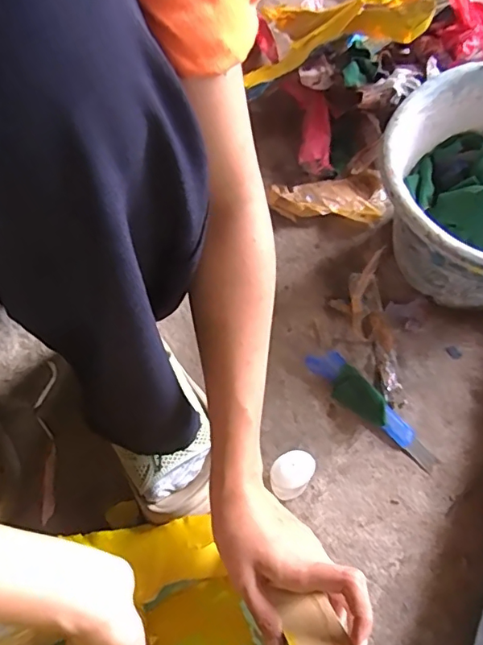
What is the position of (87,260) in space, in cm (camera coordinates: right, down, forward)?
(-7.0, -2.8, 23.2)

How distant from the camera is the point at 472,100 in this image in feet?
1.746

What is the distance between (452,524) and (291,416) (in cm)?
18.7

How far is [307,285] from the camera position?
1.940 feet

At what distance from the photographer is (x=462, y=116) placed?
1.790 feet

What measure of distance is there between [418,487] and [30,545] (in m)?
0.358

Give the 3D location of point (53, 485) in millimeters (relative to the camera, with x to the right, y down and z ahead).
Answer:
(-186, 162, 496)

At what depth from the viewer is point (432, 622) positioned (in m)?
0.442

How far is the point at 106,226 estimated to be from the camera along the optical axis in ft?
0.693

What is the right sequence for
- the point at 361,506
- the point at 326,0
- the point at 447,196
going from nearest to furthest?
the point at 361,506 < the point at 447,196 < the point at 326,0

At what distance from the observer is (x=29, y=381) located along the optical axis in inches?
21.53

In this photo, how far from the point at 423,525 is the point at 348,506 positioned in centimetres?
7.2

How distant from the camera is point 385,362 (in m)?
0.544

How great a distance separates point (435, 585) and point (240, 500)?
0.794 feet

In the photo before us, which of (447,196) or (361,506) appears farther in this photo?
(447,196)

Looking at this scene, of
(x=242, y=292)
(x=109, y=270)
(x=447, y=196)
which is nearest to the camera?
(x=109, y=270)

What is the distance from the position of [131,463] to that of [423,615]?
0.301 meters

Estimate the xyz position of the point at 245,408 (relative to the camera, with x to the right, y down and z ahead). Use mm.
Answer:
(3, 61, 351)

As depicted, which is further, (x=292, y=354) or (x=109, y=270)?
(x=292, y=354)

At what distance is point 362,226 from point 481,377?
0.222 metres

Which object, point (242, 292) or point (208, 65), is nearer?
point (208, 65)

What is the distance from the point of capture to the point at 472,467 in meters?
0.503

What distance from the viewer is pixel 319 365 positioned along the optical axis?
0.535 m
